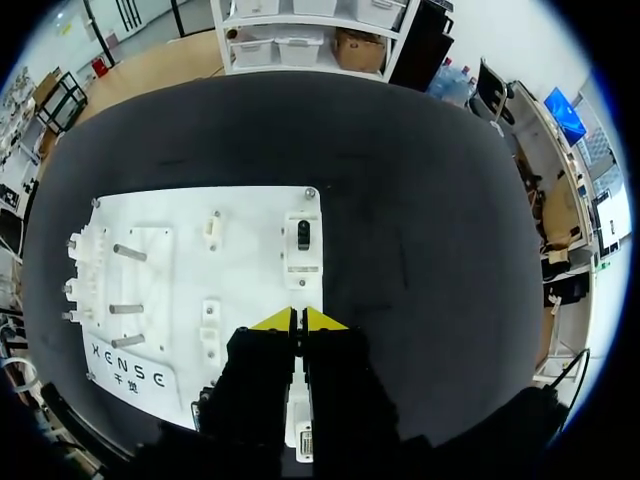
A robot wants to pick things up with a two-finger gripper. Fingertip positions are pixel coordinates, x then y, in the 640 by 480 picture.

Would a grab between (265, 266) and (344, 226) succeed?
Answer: Yes

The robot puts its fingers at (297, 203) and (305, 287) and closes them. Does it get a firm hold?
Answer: Yes

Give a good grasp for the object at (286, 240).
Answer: [[268, 246], [336, 247]]

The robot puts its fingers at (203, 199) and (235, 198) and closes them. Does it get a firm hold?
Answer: No

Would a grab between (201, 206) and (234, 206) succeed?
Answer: No

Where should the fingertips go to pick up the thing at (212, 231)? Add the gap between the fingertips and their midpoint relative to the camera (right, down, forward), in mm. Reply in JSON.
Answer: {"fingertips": [[197, 230], [231, 231]], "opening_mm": 34, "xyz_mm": [-83, -2, 174]}

